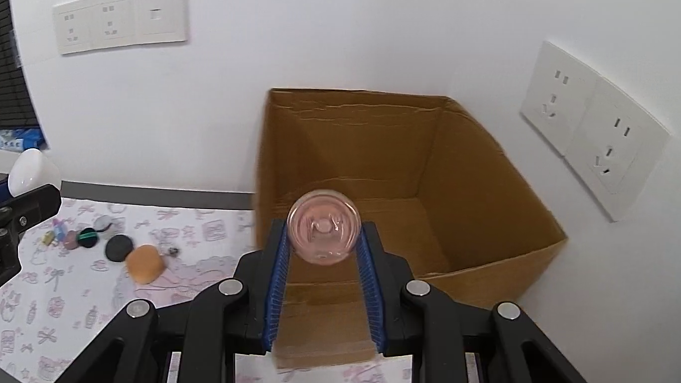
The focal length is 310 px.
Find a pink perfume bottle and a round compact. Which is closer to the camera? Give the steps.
Pink perfume bottle: pixel (323, 221), depth ≈ 12.9 cm
Round compact: pixel (118, 246), depth ≈ 41.2 cm
Depths: 12.9 < 41.2
Closer to the camera: pink perfume bottle
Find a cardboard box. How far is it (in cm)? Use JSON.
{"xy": [444, 196], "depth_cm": 45.7}
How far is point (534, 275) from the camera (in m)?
0.234
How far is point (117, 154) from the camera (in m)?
0.496
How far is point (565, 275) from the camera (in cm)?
20.7
